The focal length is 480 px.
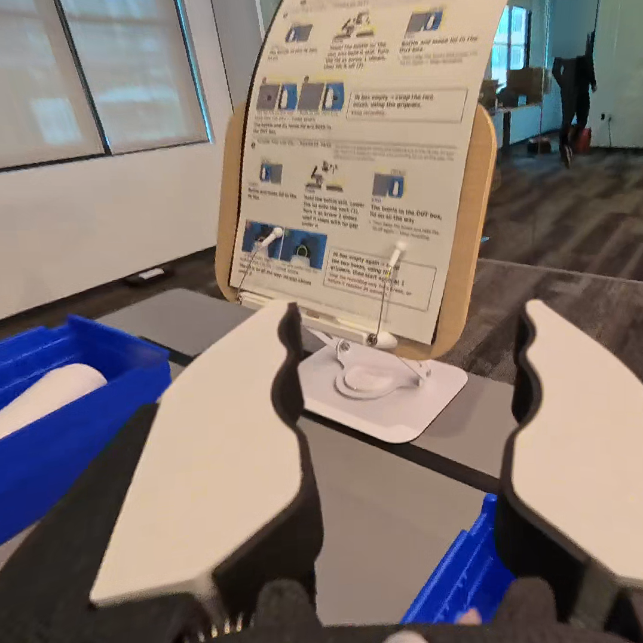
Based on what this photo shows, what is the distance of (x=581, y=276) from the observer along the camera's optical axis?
2547mm

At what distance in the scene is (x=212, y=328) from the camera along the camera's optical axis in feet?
2.776

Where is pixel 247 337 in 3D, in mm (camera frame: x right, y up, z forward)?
(-15, -4, 116)

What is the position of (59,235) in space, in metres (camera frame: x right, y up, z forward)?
(-1.404, 0.478, 3.057)

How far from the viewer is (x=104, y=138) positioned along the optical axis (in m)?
3.197

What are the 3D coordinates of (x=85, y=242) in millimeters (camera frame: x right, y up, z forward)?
(-1319, 458, 3163)

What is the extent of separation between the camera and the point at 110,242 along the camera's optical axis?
326.1 cm

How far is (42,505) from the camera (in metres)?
0.512

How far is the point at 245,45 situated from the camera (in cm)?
334.9

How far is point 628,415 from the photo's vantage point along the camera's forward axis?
7.8cm

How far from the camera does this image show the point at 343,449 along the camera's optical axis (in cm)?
52.8

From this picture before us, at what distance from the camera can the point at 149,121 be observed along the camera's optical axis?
132.42 inches
